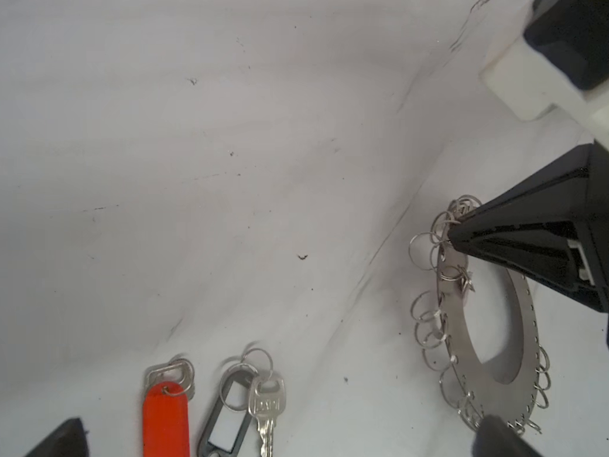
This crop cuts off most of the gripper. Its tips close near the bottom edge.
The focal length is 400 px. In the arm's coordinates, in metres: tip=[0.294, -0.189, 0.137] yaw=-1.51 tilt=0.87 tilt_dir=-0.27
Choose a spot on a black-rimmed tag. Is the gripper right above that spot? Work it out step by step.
Black-rimmed tag: at (225, 435)
Spot straight below the gripper: (192, 403)
Error right in the picture ≈ 0.018 m
Error up in the picture ≈ -0.015 m
Picture right, in the arm's axes = (cos(yaw), sin(yaw)) = (cos(-1.51), sin(-1.51)) = (0.061, -0.998)
Picture up, in the arm's axes = (-sin(yaw), cos(yaw)) = (0.998, 0.061)
Move = error right × picture right + error up × picture up = 0.018 × (0.061, -0.998) + (-0.015) × (0.998, 0.061) = (-0.014, -0.019) m
Goal = tip + move = (0.294, -0.189) + (-0.014, -0.019) = (0.280, -0.208) m
Distance to move = √((-0.014)² + (-0.019)²) = 0.024 m
Lined up (within 0.02 m)? 0.024 ≥ 0.02, so no
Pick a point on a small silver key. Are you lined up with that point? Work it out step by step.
Small silver key: at (266, 423)
Spot straight below the gripper: (192, 403)
Error right in the picture ≈ 0.040 m
Error up in the picture ≈ -0.010 m
Picture right, in the arm's axes = (cos(yaw), sin(yaw)) = (cos(-1.51), sin(-1.51)) = (0.061, -0.998)
Picture up, in the arm's axes = (-sin(yaw), cos(yaw)) = (0.998, 0.061)
Move = error right × picture right + error up × picture up = 0.040 × (0.061, -0.998) + (-0.010) × (0.998, 0.061) = (-0.008, -0.041) m
Goal = tip + move = (0.294, -0.189) + (-0.008, -0.041) = (0.286, -0.230) m
Distance to move = √((-0.008)² + (-0.041)²) = 0.042 m
Lined up (within 0.02 m)? 0.042 ≥ 0.02, so no
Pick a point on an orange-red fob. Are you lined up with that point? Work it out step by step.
Orange-red fob: at (166, 444)
Spot straight below the gripper: (192, 403)
Error right in the picture ≈ -0.012 m
Error up in the picture ≈ -0.016 m
Picture right, in the arm's axes = (cos(yaw), sin(yaw)) = (cos(-1.51), sin(-1.51)) = (0.061, -0.998)
Picture up, in the arm's axes = (-sin(yaw), cos(yaw)) = (0.998, 0.061)
Move = error right × picture right + error up × picture up = -0.012 × (0.061, -0.998) + (-0.016) × (0.998, 0.061) = (-0.017, 0.011) m
Goal = tip + move = (0.294, -0.189) + (-0.017, 0.011) = (0.277, -0.178) m
Distance to move = √((-0.017)² + 0.011²) = 0.02025 m
Lined up (within 0.02 m)? 0.02025 ≥ 0.02, so no
